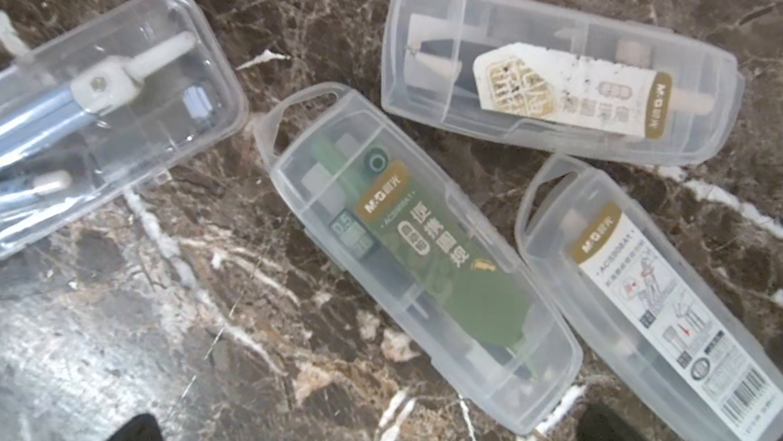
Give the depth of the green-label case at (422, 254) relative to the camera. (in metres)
0.144m

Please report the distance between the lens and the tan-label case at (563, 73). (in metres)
0.146m

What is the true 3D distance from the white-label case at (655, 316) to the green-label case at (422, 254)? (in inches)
3.6in

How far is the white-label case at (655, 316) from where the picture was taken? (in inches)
6.2in

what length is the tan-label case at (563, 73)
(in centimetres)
13.1cm

